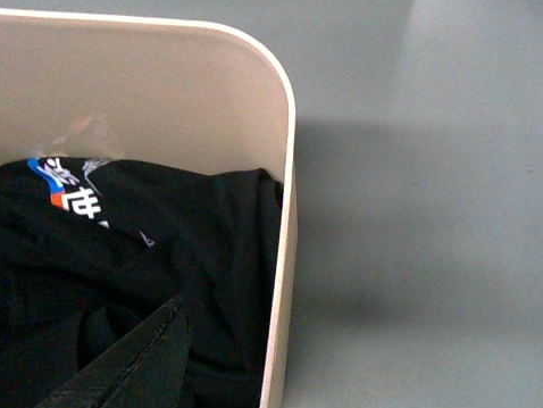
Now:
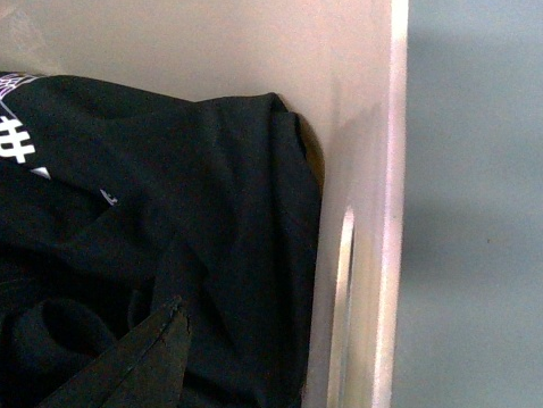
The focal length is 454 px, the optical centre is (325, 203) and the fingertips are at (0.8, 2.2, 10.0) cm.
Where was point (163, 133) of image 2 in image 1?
[189, 196]
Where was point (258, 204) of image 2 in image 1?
[249, 241]
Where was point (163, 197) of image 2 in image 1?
[186, 237]
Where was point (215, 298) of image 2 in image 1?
[219, 303]
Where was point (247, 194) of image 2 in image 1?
[242, 235]
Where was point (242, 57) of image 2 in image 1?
[238, 145]
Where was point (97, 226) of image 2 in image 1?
[140, 260]
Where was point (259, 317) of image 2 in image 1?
[248, 315]
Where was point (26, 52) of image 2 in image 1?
[102, 145]
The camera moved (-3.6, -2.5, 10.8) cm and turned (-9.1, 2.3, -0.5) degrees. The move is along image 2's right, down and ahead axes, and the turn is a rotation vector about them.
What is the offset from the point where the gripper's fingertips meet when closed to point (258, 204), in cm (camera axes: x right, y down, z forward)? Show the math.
Match in image 1: (249, 241)
Lens distortion: small
Without the rotation = (249, 241) rotated by (9.1, -2.3, 0.5) degrees = (230, 168)
Parallax in y = 168 - 204 = -36 px
Pixels from centre = 168 - 203 = -35 px
Depth = (focal length * move down - pixels from centre * move ahead) / parallax = (454 * (-2.5) - (-35) * 10.8) / (-36) = (-1135 - (-378)) / (-36) = -757 / (-36) = 21.0 cm
Right of the camera = (x - centre x) * depth / focal length = (258 - 325) * 21.0 / 454 = -3.1 cm
Down from the camera = (y - centre y) * depth / focal length = (204 - 203) * 21.0 / 454 = 0.0 cm
From the fingertips = (right, down, depth) - fingertips = (-3.1, 0.0, 21.0) - (0.8, 2.2, 10.0) = (-3.9, -2.2, 11.0) cm
Between the fingers? no
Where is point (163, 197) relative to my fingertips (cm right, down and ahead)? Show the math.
Match in image 1: (186, 237)
Lens distortion: small
Without the rotation = (186, 237) rotated by (9.1, -2.3, 0.5) degrees = (166, 163)
Parallax in y = 163 - 197 = -34 px
Pixels from centre = 163 - 203 = -40 px
Depth = (focal length * move down - pixels from centre * move ahead) / parallax = (454 * (-2.5) - (-40) * 10.8) / (-34) = (-1135 - (-432)) / (-34) = -703 / (-34) = 20.7 cm
Right of the camera = (x - centre x) * depth / focal length = (163 - 325) * 20.7 / 454 = -7.4 cm
Down from the camera = (y - centre y) * depth / focal length = (197 - 203) * 20.7 / 454 = -0.3 cm
From the fingertips = (right, down, depth) - fingertips = (-7.4, -0.3, 20.7) - (0.8, 2.2, 10.0) = (-8.2, -2.5, 10.7) cm
Between the fingers? no
